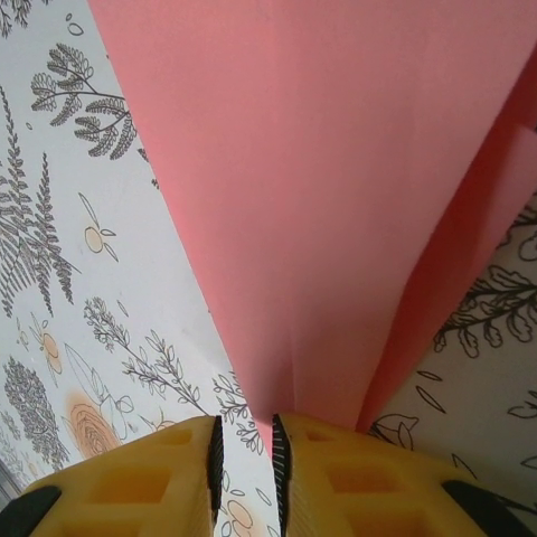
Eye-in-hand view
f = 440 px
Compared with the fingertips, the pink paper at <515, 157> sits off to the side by 3.2 cm right.
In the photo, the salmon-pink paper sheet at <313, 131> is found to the right of the gripper.
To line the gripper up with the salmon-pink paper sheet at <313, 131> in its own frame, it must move 6.2 cm up.
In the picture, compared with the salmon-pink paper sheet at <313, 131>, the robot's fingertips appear lower.
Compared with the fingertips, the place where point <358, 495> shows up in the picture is lower.
